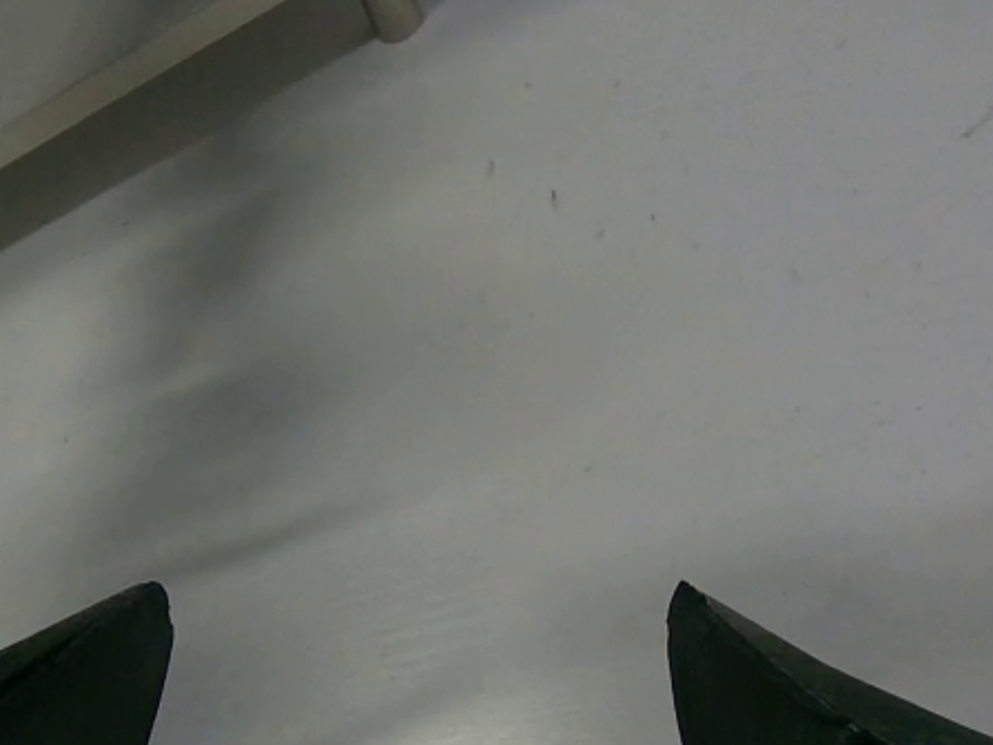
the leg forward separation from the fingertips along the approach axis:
364 millimeters
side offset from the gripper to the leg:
22 millimeters to the left
